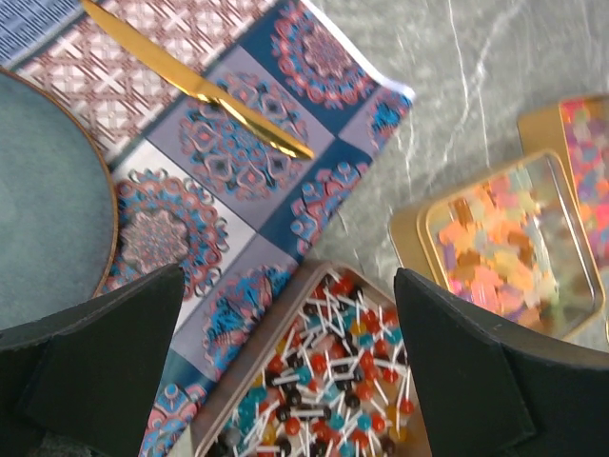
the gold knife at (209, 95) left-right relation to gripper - left
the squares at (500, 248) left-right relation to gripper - right
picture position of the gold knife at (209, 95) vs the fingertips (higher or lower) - higher
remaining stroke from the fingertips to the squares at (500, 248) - 0.159 m
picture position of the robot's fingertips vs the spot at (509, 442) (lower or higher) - higher
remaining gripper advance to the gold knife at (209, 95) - 0.198 m
